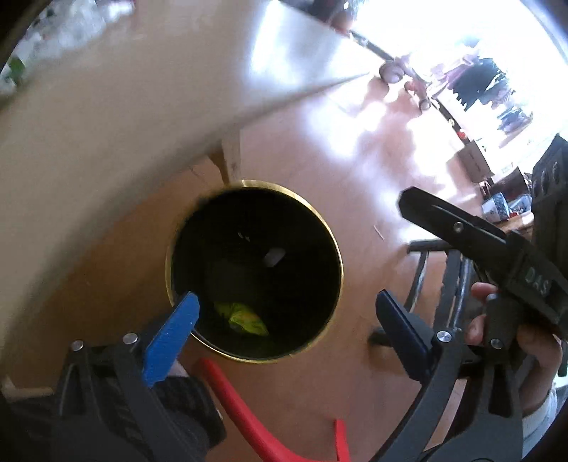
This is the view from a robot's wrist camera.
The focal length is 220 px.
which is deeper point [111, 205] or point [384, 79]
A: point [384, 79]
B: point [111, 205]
A
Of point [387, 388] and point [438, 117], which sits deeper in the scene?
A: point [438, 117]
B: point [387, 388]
A
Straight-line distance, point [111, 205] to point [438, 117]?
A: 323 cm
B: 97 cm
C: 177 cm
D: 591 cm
A
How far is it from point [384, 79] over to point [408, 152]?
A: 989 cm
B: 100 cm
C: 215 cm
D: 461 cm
B
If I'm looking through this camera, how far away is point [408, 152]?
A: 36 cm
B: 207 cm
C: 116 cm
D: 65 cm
C
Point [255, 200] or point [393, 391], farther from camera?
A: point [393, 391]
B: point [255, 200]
A
